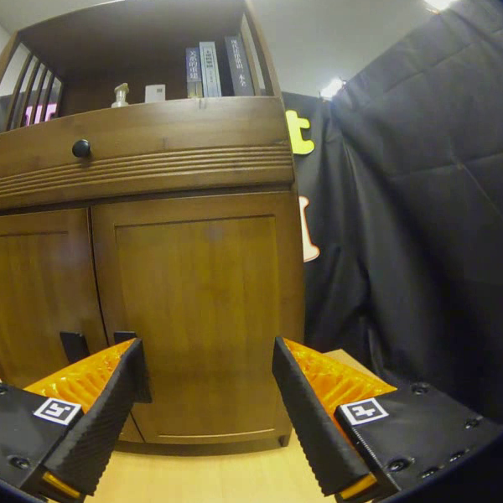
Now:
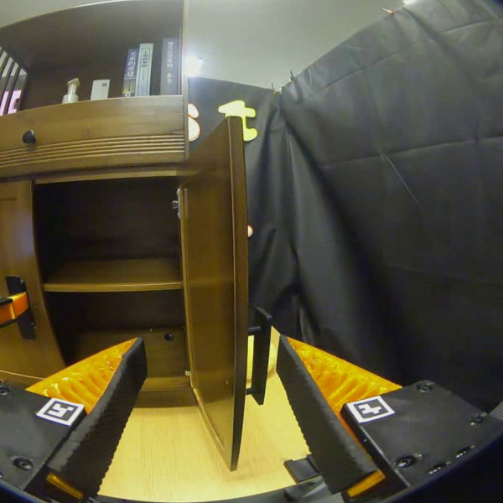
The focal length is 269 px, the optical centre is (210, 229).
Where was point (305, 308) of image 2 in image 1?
[375, 329]
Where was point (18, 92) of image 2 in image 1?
[52, 106]
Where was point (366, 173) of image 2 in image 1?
[440, 183]
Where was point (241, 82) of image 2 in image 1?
[288, 90]
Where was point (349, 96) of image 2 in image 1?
[412, 101]
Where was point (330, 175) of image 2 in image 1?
[400, 187]
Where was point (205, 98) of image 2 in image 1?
hidden
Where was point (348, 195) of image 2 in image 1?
[421, 208]
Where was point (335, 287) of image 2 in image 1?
[409, 307]
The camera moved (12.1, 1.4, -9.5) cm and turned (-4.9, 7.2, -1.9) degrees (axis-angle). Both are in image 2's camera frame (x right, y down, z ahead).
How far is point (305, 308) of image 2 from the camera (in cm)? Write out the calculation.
Match in image 1: (375, 329)
Lens distortion: too large to triangulate
Depth by eye ≈ 108.0 cm
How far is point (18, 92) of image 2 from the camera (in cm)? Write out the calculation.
Match in image 1: (52, 106)
Lens distortion: too large to triangulate
Depth by eye ≈ 66.0 cm
